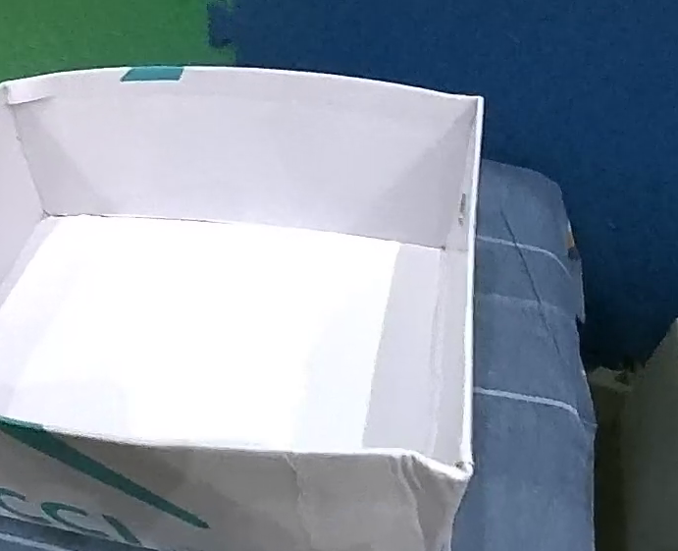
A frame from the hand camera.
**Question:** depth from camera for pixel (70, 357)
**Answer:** 32 cm.

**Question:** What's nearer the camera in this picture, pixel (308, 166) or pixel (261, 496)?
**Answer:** Pixel (261, 496).

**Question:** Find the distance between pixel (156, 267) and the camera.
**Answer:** 37 cm.

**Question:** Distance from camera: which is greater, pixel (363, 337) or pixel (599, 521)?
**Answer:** Pixel (599, 521).

